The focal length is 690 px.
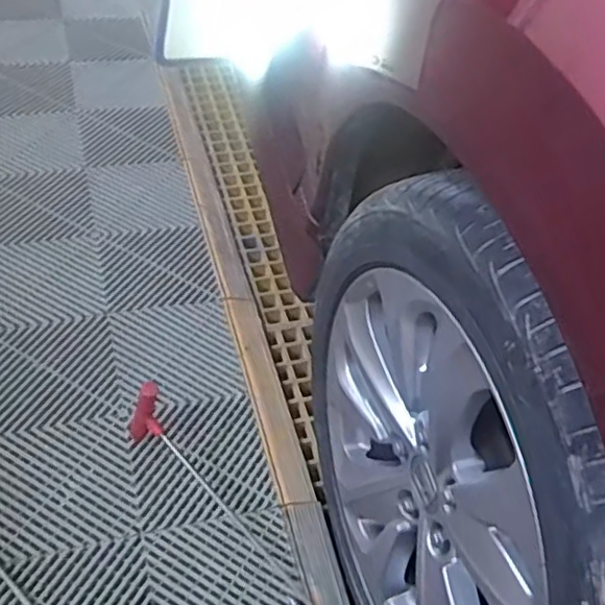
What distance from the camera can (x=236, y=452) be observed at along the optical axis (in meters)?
1.01

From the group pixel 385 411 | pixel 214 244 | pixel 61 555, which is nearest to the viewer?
pixel 385 411

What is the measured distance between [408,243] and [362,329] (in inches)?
7.49

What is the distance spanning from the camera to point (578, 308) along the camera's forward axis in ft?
1.25

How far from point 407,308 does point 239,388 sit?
1.626 feet

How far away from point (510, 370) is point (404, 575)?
44.7cm

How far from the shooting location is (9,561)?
85.2 centimetres

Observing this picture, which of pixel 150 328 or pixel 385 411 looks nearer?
pixel 385 411

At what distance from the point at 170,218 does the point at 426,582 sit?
2.777 ft

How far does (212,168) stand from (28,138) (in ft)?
1.23

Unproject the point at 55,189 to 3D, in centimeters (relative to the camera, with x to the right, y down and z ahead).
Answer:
(-47.5, -21.6, 132.8)

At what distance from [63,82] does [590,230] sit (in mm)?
1443

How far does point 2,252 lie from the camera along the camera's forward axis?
119.6 cm

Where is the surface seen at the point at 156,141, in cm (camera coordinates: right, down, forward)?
(-30.8, -33.9, 147.2)

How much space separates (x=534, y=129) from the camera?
1.300ft

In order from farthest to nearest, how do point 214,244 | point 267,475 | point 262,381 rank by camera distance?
point 214,244, point 262,381, point 267,475

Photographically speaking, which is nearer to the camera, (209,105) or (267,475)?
(267,475)

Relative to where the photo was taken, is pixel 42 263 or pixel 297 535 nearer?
pixel 297 535

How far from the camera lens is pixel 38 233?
1.24 meters

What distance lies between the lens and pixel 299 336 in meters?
1.22

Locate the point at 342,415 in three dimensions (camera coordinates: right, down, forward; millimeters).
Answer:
(53, 152, 917)

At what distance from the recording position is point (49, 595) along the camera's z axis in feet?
2.72

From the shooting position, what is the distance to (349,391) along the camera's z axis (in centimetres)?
85.0
